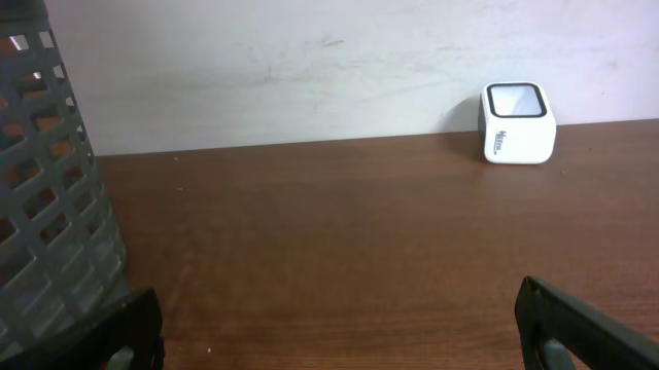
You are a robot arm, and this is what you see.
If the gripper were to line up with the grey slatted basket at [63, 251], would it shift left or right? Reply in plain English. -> To center on the grey slatted basket, the arm must translate left.
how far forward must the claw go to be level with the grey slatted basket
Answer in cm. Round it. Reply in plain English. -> Along where the gripper points, the separation between its tips and the grey slatted basket is 12 centimeters.
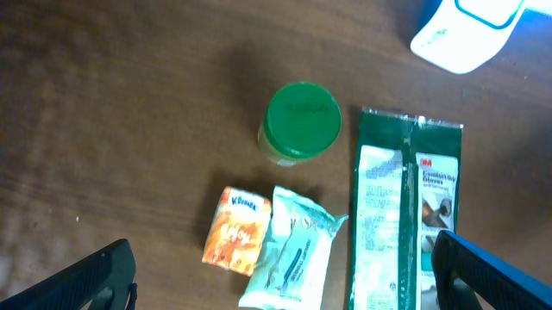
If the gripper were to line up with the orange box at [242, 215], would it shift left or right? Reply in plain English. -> To center on the orange box, the arm must translate left.
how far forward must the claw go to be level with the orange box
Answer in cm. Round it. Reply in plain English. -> Along where the gripper points, the separation between its tips and the orange box is 15 centimeters.
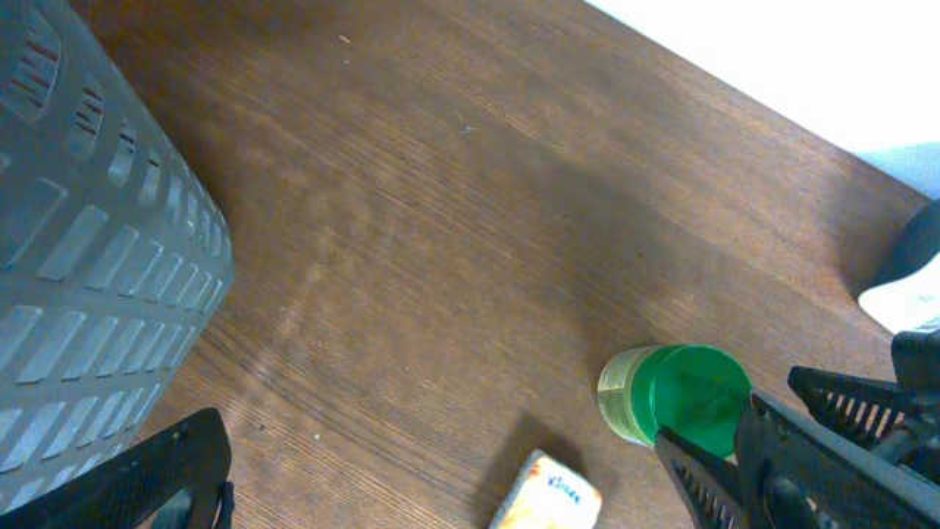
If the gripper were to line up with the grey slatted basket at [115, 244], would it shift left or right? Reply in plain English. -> To center on the grey slatted basket, the arm must translate left.
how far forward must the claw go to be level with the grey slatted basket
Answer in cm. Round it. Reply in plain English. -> Along where the gripper points, the separation between its tips and the grey slatted basket is 9 centimeters.
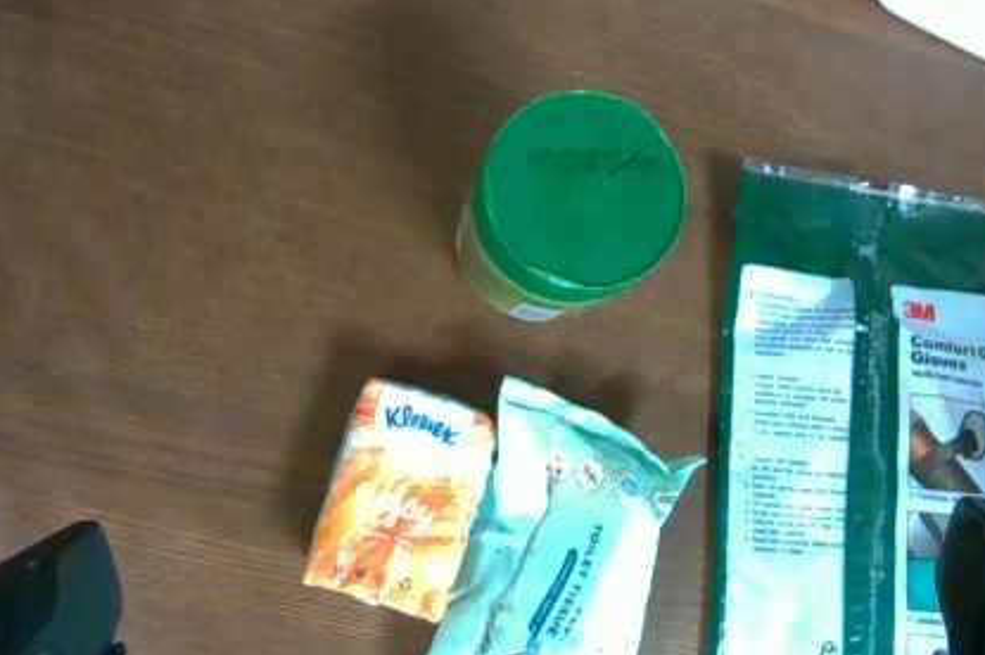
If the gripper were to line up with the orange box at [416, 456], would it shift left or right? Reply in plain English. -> To center on the orange box, the arm must translate left.
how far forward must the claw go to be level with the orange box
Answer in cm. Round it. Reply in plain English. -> Along where the gripper points, the separation between its tips and the orange box is 15 centimeters.
